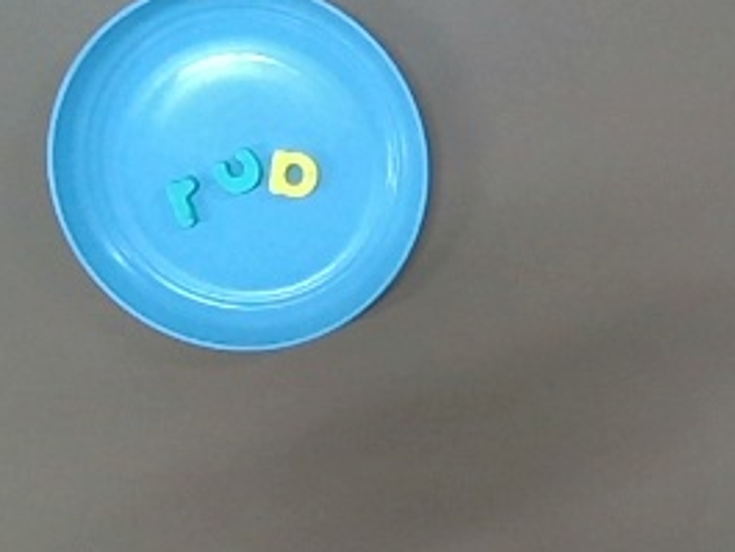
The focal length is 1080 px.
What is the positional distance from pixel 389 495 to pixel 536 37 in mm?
281

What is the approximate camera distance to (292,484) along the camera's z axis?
0.647 meters

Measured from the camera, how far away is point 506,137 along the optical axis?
594mm

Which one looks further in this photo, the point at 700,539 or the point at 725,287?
the point at 700,539

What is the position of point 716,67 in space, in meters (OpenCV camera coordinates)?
(0.194, -0.115, 0.580)

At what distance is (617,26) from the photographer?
1.895 ft

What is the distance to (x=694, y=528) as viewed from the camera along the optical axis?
0.648m

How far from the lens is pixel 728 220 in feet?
1.972

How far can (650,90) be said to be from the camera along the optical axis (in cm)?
58.5

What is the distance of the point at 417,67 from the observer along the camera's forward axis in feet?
1.923

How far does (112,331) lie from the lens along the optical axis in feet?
2.057

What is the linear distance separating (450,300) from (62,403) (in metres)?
0.231

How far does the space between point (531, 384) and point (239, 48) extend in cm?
25.0

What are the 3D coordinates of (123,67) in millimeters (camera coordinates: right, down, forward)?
(-125, -108, 580)

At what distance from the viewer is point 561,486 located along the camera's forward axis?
2.110ft

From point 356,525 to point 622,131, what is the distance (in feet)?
0.925

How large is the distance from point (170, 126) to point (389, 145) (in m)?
0.117

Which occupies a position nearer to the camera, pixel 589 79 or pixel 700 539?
pixel 589 79

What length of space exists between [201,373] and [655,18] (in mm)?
324

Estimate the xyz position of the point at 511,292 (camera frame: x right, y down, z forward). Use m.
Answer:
(0.084, 0.010, 0.615)
